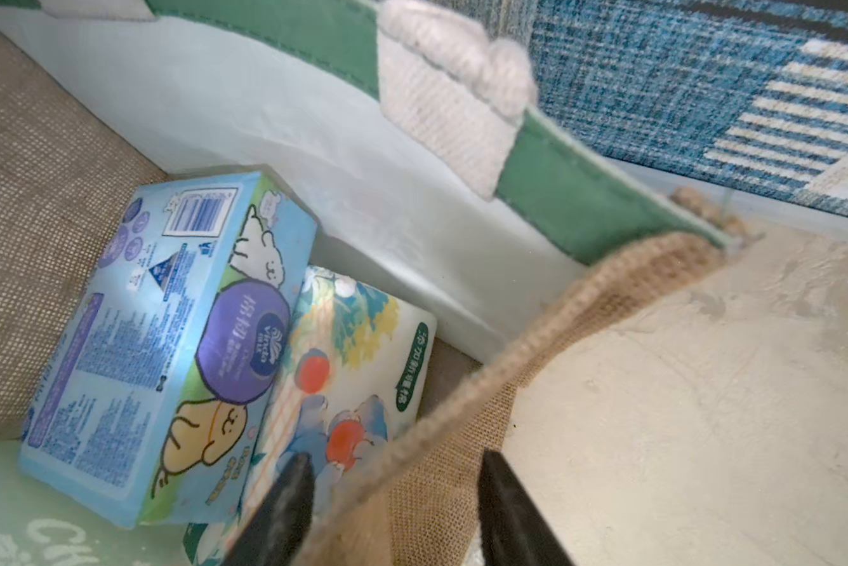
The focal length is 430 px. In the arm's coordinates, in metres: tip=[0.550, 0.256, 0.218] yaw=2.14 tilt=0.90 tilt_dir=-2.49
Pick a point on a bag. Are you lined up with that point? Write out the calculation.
Bag: pixel (49, 51)
Where the gripper would land if it went straight down: (430, 465)
Gap right in the picture ≈ -0.137 m
Gap up in the picture ≈ 0.137 m
Picture right, in the arm's axes = (cos(yaw), sin(yaw)) = (cos(2.14), sin(2.14)) = (-0.539, 0.842)
Picture up, in the arm's axes = (-sin(yaw), cos(yaw)) = (-0.842, -0.539)
Move = gap right * picture right + gap up * picture up = -0.137 * (-0.539, 0.842) + 0.137 * (-0.842, -0.539) = (-0.042, -0.189) m
Target = tip + move = (0.550, 0.256) + (-0.042, -0.189) = (0.508, 0.067) m
Distance to move = sqrt((-0.042)^2 + (-0.189)^2) = 0.194 m
Lined up (within 0.02 m)? 0.194 >= 0.02, so no
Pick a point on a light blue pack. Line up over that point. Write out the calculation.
Light blue pack: pixel (151, 396)
Where the gripper would land if it went straight down: (430, 465)
Gap right in the picture ≈ -0.111 m
Gap up in the picture ≈ 0.026 m
Picture right, in the arm's axes = (cos(yaw), sin(yaw)) = (cos(2.14), sin(2.14)) = (-0.539, 0.842)
Picture up, in the arm's axes = (-sin(yaw), cos(yaw)) = (-0.842, -0.539)
Move = gap right * picture right + gap up * picture up = -0.111 * (-0.539, 0.842) + 0.026 * (-0.842, -0.539) = (0.038, -0.107) m
Target = tip + move = (0.550, 0.256) + (0.038, -0.107) = (0.588, 0.149) m
Distance to move = sqrt(0.038^2 + (-0.107)^2) = 0.114 m
Lined up before the move (within 0.02 m)? 0.114 >= 0.02, so no
